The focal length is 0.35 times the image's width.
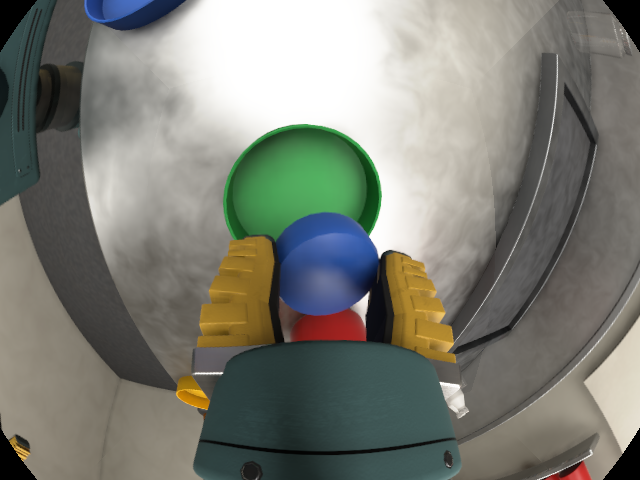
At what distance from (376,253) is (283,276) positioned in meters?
0.05

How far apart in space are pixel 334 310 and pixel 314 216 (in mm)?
56

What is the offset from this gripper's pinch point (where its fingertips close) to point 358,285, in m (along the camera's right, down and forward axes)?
(0.017, 0.005, 0.002)

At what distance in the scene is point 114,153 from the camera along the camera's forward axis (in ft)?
0.52

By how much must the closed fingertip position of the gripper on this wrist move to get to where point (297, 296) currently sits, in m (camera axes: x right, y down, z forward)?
(-0.015, 0.009, -0.003)

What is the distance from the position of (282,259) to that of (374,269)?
0.05 m

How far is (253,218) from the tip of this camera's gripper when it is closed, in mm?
143

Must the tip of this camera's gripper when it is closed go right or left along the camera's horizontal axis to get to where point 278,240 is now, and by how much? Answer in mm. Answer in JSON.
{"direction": "left", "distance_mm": 25}

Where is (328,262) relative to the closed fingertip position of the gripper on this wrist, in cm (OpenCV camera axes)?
(0.1, -0.9, -1.1)

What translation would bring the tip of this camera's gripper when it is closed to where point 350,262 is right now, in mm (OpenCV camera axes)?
(12, -9, -8)

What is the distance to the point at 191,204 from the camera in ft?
0.69

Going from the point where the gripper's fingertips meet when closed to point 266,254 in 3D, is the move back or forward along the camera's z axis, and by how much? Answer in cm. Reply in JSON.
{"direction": "back", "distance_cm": 1.8}

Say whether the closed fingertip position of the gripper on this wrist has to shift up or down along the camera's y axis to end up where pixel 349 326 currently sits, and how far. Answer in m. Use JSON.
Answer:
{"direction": "down", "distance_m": 0.099}

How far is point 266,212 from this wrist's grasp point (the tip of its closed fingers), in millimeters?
138

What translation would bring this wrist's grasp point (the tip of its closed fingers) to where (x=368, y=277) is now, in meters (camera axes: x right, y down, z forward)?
(0.023, 0.000, 0.002)

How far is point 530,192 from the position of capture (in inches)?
9.98

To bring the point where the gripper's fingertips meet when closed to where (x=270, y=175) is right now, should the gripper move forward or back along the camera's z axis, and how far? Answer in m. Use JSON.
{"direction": "forward", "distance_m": 0.095}

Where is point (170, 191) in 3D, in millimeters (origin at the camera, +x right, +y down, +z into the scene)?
(-160, -52, 198)

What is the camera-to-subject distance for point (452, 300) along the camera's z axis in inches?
15.55

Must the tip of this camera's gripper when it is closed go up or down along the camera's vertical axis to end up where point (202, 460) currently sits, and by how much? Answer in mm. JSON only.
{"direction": "down", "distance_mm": 23}
